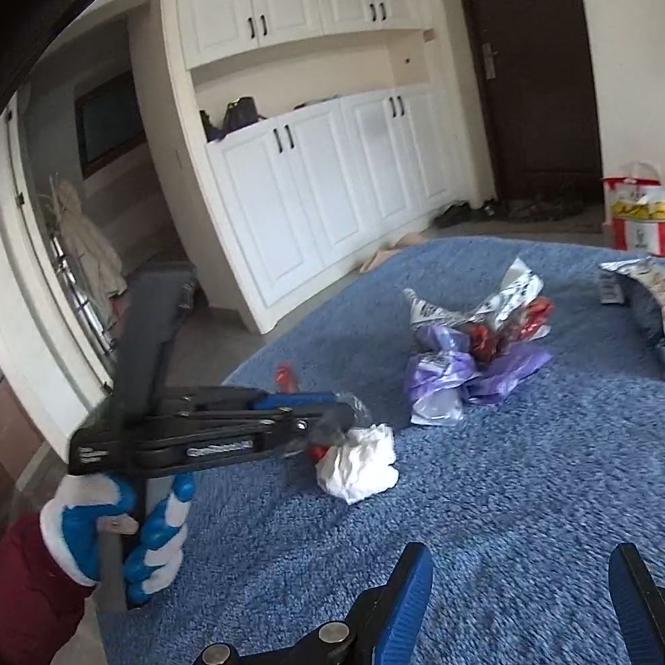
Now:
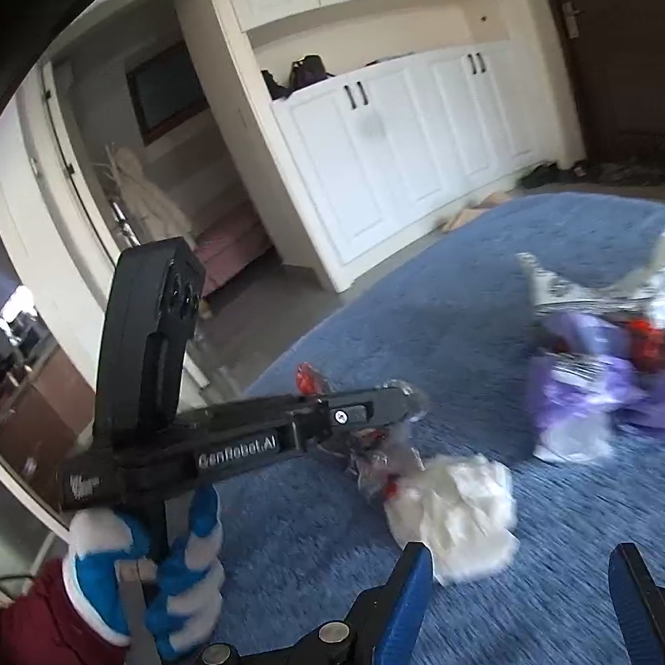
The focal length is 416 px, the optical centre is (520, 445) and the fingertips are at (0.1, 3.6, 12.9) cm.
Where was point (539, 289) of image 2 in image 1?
[414, 313]
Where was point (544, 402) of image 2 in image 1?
[414, 384]
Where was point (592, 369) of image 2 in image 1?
[444, 360]
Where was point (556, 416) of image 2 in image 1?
[421, 392]
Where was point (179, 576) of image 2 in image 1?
[159, 533]
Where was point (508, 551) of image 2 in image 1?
[392, 479]
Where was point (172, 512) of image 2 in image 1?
[157, 484]
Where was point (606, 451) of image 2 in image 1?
[459, 416]
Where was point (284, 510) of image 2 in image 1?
[237, 483]
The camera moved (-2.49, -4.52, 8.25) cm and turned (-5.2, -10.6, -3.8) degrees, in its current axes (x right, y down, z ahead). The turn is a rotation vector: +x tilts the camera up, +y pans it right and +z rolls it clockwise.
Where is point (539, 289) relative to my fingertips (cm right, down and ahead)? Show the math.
Match in image 1: (414, 313)
Lens distortion: too large to triangulate
Depth ~ 18.7 cm
Right of the camera ~ 0.9 cm
Down from the camera ~ -7.4 cm
Offset = (right, down, depth) - fingertips = (0.9, -7.4, 18.7) - (0.1, 3.6, 12.9) = (0.8, -11.0, 5.8) cm
Between the fingers? no
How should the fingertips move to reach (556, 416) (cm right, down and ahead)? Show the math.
Match in image 1: (421, 392)
Lens distortion: small
With the camera's turn undone = (421, 392) rotated by (5.2, 10.6, 3.8) degrees = (504, 351)
Parallax in y = 351 - 416 = -65 px
Pixels from centre = 351 - 445 = -94 px
Depth = (focal length * move down - pixels from centre * move ahead) / parallax = (416 * (-4.52) - (-94) * 8.25) / (-65) = (-1880.32 - (-775.5)) / (-65) = -1104.82 / (-65) = 17.0 cm
Right of the camera = (x - centre x) * depth / focal length = (556 - 520) * 17.0 / 416 = 1.5 cm
Down from the camera = (y - centre y) * depth / focal length = (416 - 445) * 17.0 / 416 = -1.2 cm
Offset = (right, down, depth) - fingertips = (1.5, -1.2, 17.0) - (0.1, 3.6, 12.9) = (1.4, -4.8, 4.1) cm
Between the fingers? no
